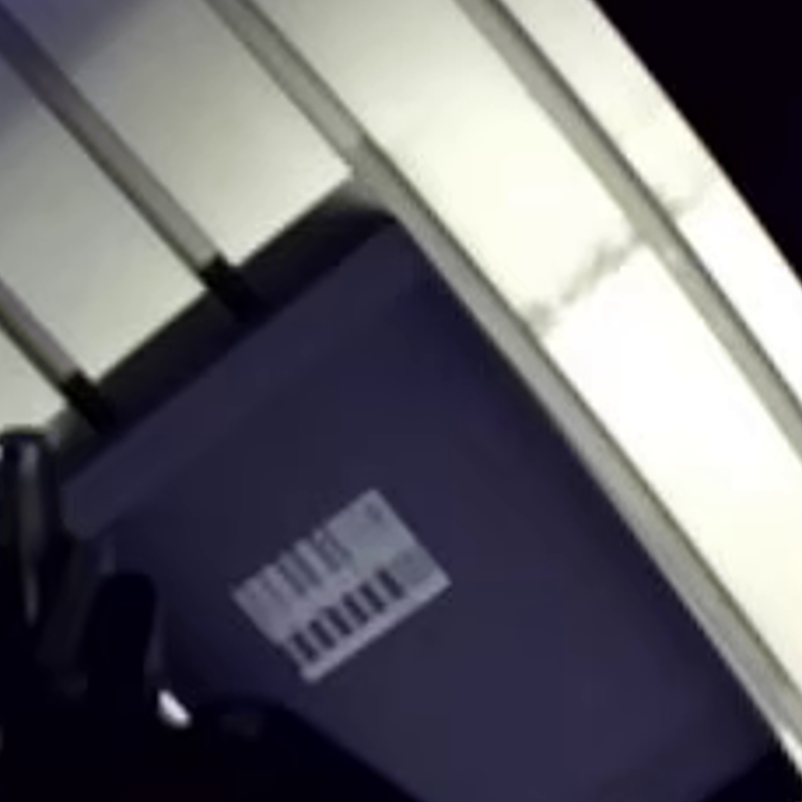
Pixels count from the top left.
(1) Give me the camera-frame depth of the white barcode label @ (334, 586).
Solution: 37.4 centimeters.
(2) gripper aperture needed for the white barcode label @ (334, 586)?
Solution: 3.6 centimeters.
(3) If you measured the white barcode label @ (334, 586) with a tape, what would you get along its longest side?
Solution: 5.1 centimeters.
